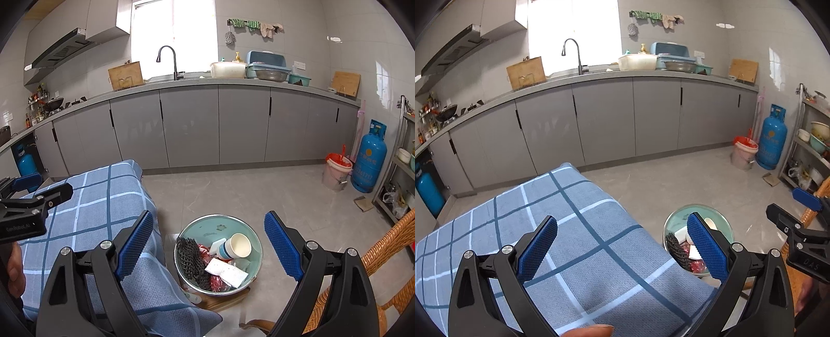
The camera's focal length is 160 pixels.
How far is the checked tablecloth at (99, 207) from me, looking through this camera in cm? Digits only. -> 34.7
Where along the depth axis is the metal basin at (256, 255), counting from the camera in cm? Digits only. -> 35.9
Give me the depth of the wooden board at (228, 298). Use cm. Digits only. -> 39.1
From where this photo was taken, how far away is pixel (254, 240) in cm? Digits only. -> 38.1
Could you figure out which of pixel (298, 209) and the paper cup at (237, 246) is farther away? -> pixel (298, 209)
